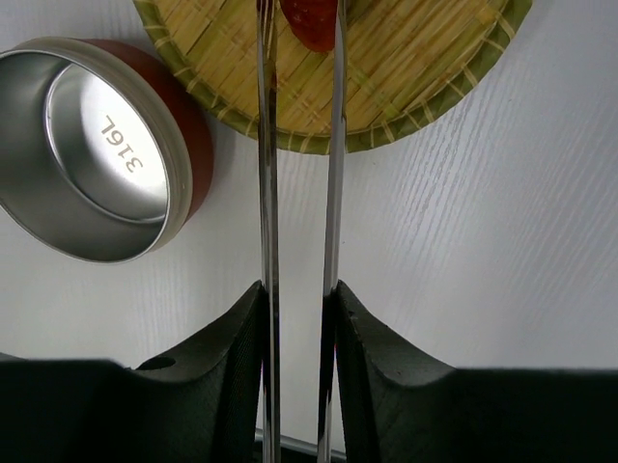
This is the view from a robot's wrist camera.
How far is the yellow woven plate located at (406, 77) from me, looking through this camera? Roughly 176 mm
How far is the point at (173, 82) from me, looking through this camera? Roughly 191 mm
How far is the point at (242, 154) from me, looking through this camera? Roughly 224 mm
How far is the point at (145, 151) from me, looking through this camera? Roughly 224 mm
